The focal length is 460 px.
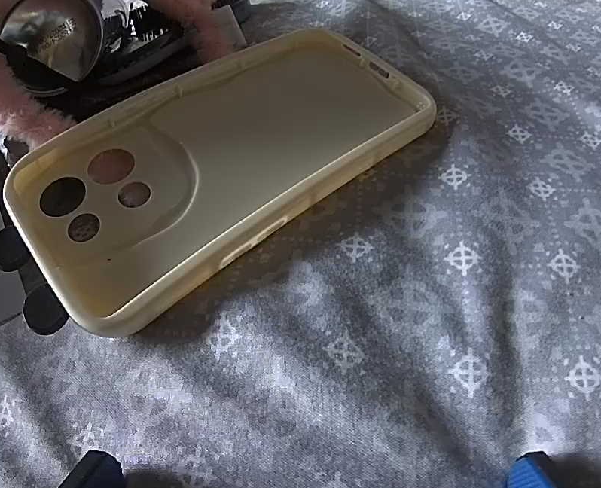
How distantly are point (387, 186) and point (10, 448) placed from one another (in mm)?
158

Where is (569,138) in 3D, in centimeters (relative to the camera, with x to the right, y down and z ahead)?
(12.1, -5.2, 18.2)

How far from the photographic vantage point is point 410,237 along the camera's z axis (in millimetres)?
152

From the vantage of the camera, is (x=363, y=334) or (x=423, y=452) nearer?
(x=423, y=452)

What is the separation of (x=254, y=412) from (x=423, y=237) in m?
0.080

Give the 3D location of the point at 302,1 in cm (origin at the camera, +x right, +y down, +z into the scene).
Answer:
(0.1, -19.3, 33.1)

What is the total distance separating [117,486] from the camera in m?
0.097

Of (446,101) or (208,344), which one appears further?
(446,101)

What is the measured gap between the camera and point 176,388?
0.120 meters

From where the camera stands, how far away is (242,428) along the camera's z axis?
0.110 m

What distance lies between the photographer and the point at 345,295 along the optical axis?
0.137 m

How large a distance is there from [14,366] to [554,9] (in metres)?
0.413

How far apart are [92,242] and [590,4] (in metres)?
0.416

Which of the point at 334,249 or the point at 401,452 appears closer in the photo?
the point at 401,452

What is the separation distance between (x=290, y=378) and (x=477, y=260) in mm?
71

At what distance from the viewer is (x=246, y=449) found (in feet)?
0.349

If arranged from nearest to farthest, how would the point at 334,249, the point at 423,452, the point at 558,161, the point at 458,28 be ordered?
the point at 423,452
the point at 334,249
the point at 558,161
the point at 458,28

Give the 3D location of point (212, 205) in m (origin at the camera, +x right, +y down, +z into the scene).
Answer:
(-0.030, -0.014, 0.157)

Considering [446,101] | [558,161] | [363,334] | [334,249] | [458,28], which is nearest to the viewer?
[363,334]

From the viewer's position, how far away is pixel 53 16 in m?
0.161

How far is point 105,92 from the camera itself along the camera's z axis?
197 millimetres

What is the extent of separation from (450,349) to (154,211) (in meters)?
0.107

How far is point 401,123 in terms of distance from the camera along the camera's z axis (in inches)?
7.09
